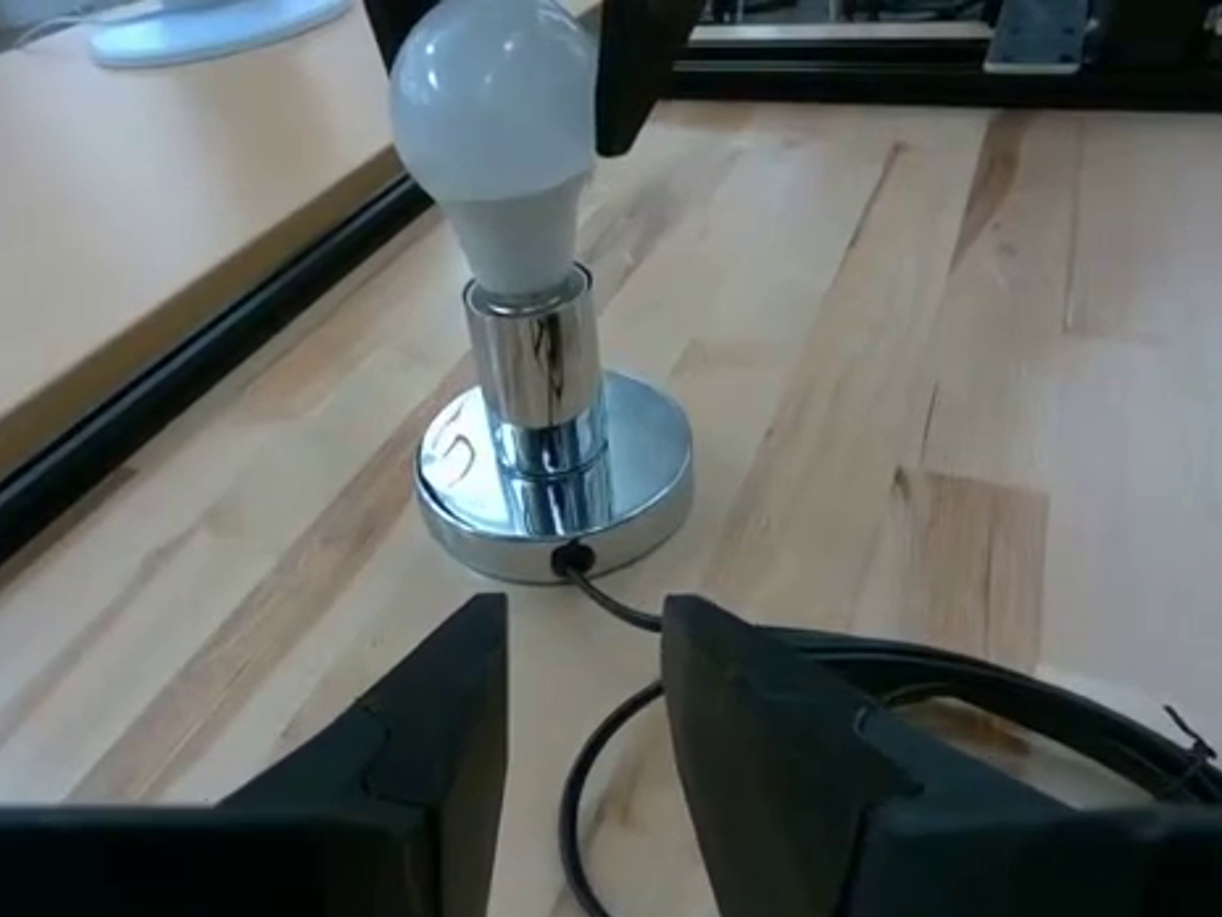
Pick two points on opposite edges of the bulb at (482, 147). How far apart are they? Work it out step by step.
True size ≈ 4.9 cm
Opposite edges: (398, 147), (591, 147)
Size in the image = 591 − 398 = 193 px
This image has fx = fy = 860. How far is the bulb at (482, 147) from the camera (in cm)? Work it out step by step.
Distance = focal length × true size ÷ size in the image = 860 × 4.9 ÷ 193 = 21.8 cm
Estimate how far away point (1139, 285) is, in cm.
35.3
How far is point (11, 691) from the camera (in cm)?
27.0
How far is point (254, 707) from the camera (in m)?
0.252
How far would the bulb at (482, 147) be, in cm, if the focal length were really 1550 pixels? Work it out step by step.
Distance = focal length × true size ÷ size in the image = 1550 × 4.9 ÷ 193 = 39.4 cm
